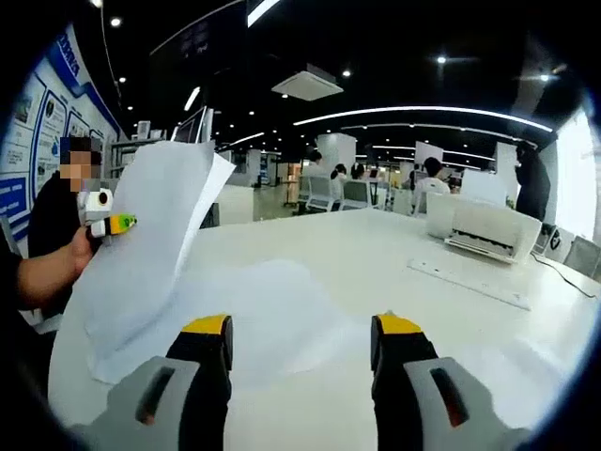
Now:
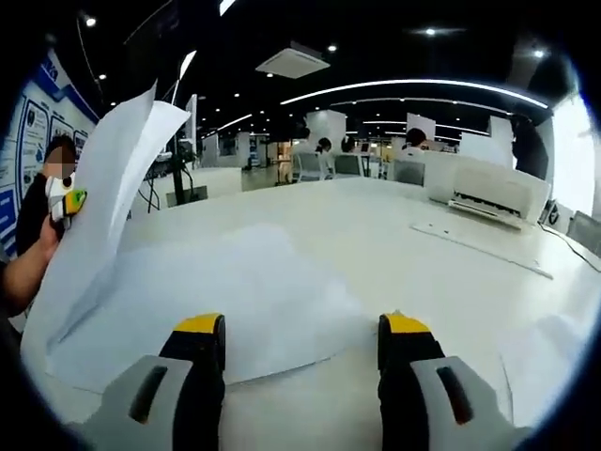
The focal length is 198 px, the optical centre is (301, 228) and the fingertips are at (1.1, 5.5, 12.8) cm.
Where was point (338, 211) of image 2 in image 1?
[347, 248]
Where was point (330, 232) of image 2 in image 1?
[340, 268]
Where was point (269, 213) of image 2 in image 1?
[288, 247]
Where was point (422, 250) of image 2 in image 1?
[413, 286]
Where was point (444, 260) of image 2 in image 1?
[430, 296]
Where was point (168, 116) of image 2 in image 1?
[223, 169]
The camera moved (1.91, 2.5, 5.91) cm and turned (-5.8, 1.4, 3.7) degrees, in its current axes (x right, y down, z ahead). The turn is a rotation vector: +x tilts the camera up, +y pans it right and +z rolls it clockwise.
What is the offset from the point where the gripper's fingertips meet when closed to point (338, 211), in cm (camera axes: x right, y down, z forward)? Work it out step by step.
Match in image 1: (347, 248)
Lens distortion: small
Corrected for the turn = (347, 248) rotated by (5.8, -1.4, -3.7) degrees = (342, 225)
Disparity in y = 225 − 211 = 14 px
Pixels from centre = 225 − 228 = -3 px
Depth = (focal length × move down − pixels from centre × move ahead) / disparity = (198 × 2.5 − (-3) × 5.91) / 14 = (495 − (-17.73)) / 14 = 512.73 / 14 = 36.6 cm
Right of the camera ≈ 7.0 cm
Down from the camera ≈ -3.1 cm
From the fingertips = (right, down, depth) − fingertips = (7.0, -3.1, 36.6) − (1.1, 5.5, 12.8) = (5.9, -8.6, 23.8) cm
Is that point where the fingertips would close? no
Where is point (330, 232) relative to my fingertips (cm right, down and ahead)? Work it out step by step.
Match in image 1: (340, 268)
Lens distortion: too large to triangulate
Depth by eye ≈ 27.0 cm
Right of the camera = (x − centre x) × depth / focal length = (330 − 301) × 27.0 / 198 = 4.0 cm
Down from the camera = (y − centre y) × depth / focal length = (232 − 228) × 27.0 / 198 = 0.5 cm
From the fingertips = (right, down, depth) − fingertips = (4.0, 0.5, 27.0) − (1.1, 5.5, 12.8) = (2.9, -5.0, 14.2) cm
Is that point where the fingertips would close? no
